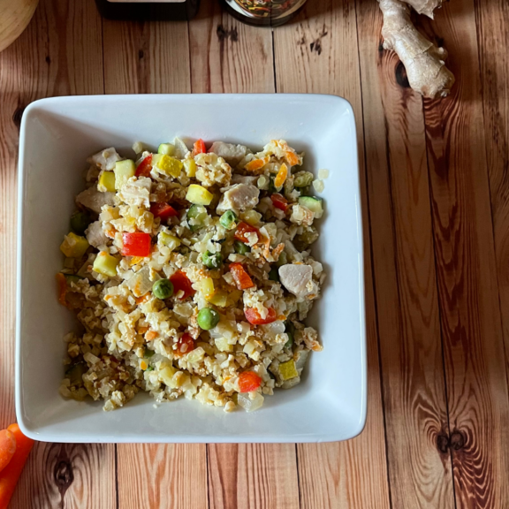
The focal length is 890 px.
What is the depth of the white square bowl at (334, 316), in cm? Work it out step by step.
Edges: (17, 268), (364, 268)
Physical span ≈ 16.9 cm
Span in the image = 364 - 17 = 347 px
Depth = focal length * physical span / span in the image = 890 * 16.9 / 347 = 43.3 cm
